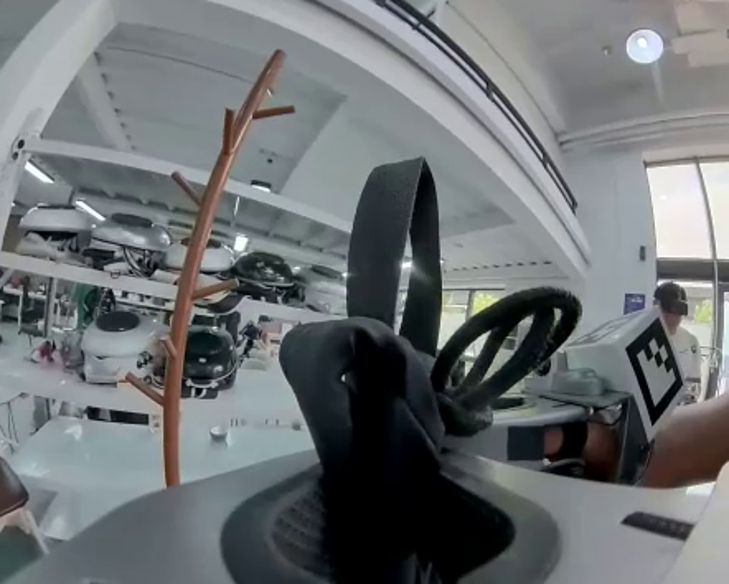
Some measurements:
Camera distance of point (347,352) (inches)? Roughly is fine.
3 in
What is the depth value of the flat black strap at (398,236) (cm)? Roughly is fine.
10 cm
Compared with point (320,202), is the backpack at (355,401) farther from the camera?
no
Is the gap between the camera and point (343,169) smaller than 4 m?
yes
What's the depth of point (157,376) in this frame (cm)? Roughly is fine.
88 cm
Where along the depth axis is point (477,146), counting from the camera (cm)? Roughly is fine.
160 cm
